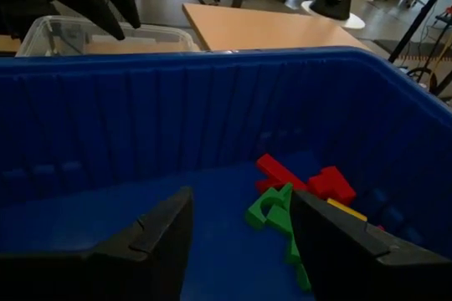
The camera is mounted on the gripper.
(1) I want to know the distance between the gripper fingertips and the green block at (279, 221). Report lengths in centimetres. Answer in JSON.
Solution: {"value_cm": 30.7}
